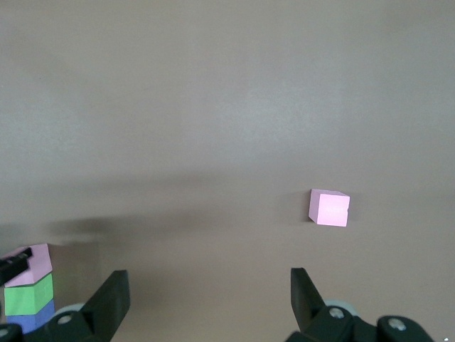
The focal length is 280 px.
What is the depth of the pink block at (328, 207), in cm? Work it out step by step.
Real size ≈ 7.3 cm
Endpoints: (310, 206), (347, 209)
Size in the image = √((347 − 310)² + (209 − 206)²) = 37 px
Depth = focal length × real size ÷ size in the image = 280 × 7.3 ÷ 37 = 55.2 cm
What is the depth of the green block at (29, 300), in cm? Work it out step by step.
Real size ≈ 6.1 cm
Endpoints: (25, 286), (34, 314)
Size in the image = √((34 − 25)² + (314 − 286)²) = 29 px
Depth = focal length × real size ÷ size in the image = 280 × 6.1 ÷ 29 = 58.9 cm
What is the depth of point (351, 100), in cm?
57.6
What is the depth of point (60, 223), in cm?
60.1
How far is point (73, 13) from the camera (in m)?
0.551
